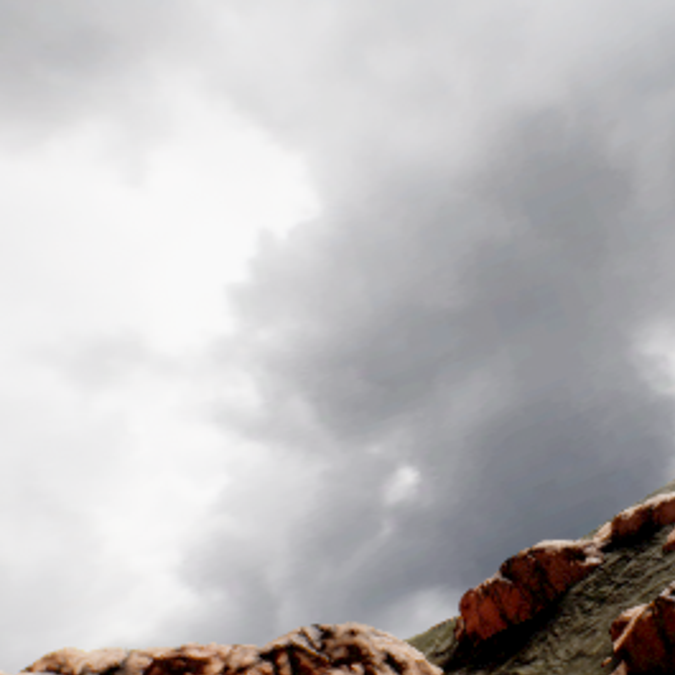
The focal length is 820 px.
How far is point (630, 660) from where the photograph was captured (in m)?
26.7

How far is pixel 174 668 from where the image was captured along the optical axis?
34820 mm

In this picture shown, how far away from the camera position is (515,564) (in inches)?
1590

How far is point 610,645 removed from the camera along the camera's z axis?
29958mm

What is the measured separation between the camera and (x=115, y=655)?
221ft

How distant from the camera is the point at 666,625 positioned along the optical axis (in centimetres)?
2625

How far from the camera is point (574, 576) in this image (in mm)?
38117

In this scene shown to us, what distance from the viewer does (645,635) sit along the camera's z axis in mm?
26897
